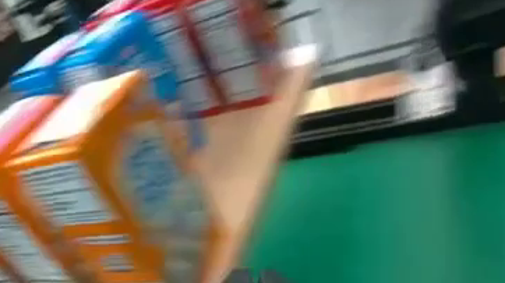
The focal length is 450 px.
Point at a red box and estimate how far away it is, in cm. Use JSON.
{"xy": [229, 21], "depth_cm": 37.6}
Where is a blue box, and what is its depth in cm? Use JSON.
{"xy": [34, 81], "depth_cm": 35.1}
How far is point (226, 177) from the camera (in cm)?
35.5
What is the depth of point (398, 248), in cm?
42.4
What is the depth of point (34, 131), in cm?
25.6
